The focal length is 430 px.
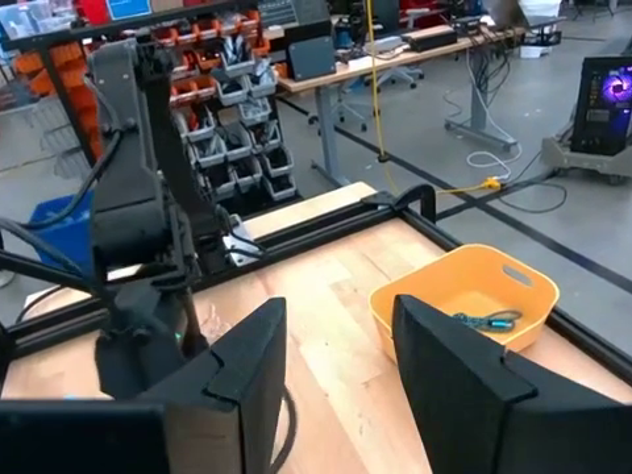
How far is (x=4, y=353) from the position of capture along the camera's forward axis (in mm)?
645

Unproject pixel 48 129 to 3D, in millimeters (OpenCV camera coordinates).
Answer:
(-1567, -627, 2397)

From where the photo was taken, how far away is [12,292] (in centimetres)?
239.4

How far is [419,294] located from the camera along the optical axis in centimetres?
59.3

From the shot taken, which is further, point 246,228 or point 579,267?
point 579,267

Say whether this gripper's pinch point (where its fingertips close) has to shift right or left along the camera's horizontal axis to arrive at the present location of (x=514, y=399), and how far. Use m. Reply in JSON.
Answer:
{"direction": "right", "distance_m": 0.022}

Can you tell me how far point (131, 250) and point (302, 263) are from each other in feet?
1.458

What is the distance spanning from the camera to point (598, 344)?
1.684 feet

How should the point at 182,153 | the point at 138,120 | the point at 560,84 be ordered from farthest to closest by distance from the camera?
the point at 560,84 → the point at 182,153 → the point at 138,120

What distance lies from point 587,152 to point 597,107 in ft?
0.852

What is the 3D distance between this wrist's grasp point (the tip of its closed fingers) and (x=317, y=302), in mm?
569

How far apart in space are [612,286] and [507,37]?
5.552 feet

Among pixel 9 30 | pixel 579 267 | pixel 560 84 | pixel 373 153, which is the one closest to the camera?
pixel 579 267

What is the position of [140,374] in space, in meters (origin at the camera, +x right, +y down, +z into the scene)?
(-0.124, 0.097, 0.291)

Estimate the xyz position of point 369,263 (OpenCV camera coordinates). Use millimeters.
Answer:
(90, 46, 736)

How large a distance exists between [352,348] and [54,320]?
51.0 centimetres

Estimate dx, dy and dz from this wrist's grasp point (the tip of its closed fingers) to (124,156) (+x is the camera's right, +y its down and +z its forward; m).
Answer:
(-0.178, -0.092, 0.264)

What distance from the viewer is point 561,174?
266.1 cm

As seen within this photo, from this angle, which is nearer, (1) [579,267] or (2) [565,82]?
(1) [579,267]

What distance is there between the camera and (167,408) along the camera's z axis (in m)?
0.034

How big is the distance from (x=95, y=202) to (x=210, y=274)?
0.405 metres

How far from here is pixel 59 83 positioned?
89.93 inches

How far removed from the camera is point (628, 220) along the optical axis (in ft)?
7.141

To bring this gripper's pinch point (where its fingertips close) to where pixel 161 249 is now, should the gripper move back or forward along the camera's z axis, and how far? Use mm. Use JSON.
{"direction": "forward", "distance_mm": 241}

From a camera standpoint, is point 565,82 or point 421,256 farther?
point 565,82

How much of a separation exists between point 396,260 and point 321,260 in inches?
5.19

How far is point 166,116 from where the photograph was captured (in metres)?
0.545
